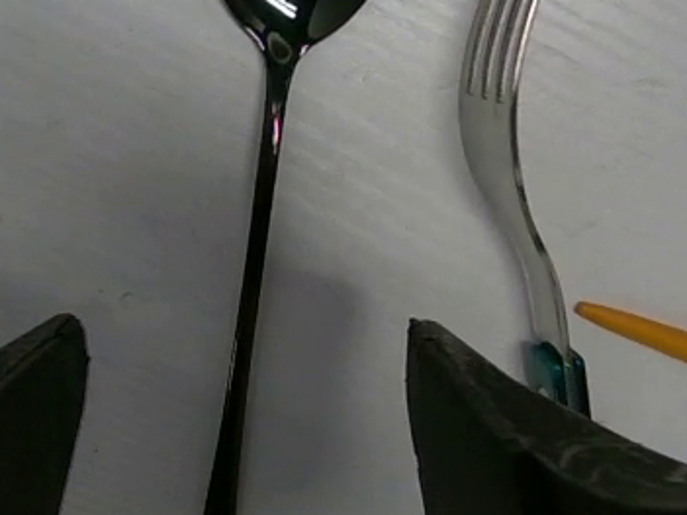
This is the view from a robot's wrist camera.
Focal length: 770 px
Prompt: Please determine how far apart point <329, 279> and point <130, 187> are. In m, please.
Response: 0.049 m

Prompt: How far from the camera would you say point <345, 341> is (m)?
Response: 0.181 m

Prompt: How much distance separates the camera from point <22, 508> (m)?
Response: 0.110 m

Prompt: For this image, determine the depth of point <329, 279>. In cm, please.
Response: 17.5 cm

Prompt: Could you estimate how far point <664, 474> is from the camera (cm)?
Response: 7.8 cm

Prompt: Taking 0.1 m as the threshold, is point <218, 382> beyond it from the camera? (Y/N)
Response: Y

